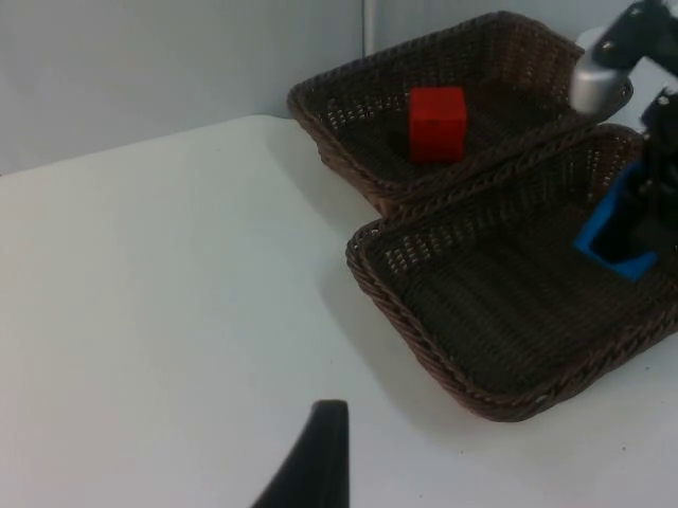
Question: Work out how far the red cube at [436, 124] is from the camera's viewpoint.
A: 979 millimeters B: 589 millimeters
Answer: B

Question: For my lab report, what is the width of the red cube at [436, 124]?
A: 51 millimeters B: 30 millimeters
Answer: A

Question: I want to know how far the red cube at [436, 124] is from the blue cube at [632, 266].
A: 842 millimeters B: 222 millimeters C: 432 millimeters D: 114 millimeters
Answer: B

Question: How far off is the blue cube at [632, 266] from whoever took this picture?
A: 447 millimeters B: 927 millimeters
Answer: A

